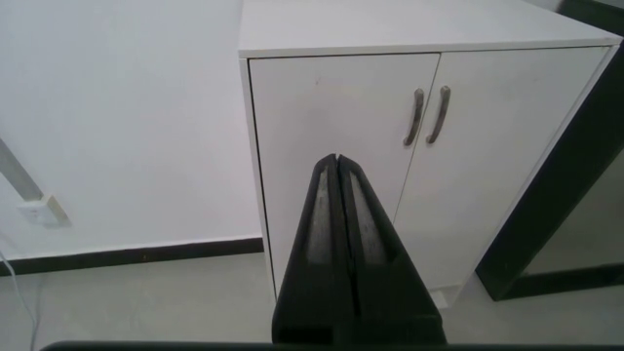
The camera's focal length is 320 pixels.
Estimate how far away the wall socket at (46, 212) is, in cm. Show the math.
Real size ≈ 7.9 cm
Edges: (26, 219), (60, 208)
Size in the image = √((60 − 26)² + (219 − 208)²) = 36 px
Depth = focal length × real size ÷ size in the image = 320 × 7.9 ÷ 36 = 70.2 cm
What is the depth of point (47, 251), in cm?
81.1
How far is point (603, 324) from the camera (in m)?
0.807
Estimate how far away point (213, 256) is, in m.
0.897
